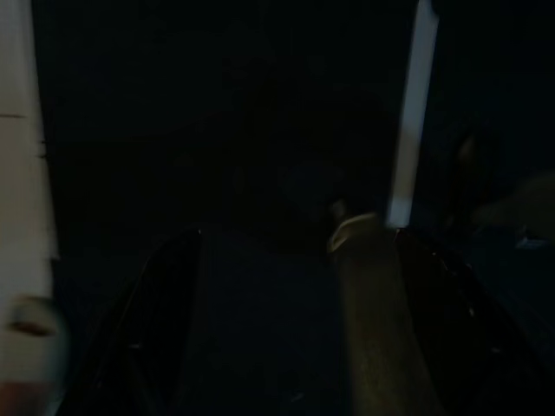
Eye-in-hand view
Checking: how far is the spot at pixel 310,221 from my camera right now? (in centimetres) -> 59.6 cm
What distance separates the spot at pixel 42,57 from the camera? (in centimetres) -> 55.6 cm
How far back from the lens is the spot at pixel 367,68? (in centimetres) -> 55.8 cm
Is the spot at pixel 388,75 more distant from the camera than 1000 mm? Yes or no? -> no
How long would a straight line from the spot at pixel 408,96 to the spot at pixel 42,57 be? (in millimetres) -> 598 mm
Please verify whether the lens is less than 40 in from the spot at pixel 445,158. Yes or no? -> yes
